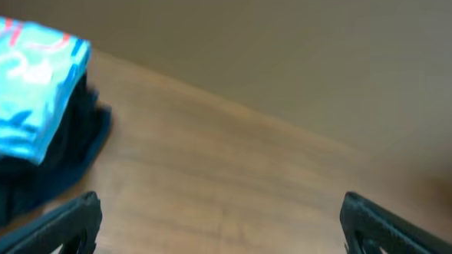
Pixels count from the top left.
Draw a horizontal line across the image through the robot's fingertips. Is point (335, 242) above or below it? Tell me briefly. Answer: In the image, point (335, 242) is below the robot's fingertips.
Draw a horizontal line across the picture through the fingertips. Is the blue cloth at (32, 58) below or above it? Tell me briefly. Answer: The blue cloth at (32, 58) appears above the fingertips in the picture.
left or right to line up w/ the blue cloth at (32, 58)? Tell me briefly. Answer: Left!
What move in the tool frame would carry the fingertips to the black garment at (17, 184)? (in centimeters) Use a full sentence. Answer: Move the gripper 23.2 cm left, 11.9 cm down and 14.5 cm forward.
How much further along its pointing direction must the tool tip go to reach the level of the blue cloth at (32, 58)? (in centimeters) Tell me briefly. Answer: Around 23.9 cm forward.
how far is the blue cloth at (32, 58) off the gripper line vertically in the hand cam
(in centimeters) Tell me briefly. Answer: A correction of 0.1 cm up.
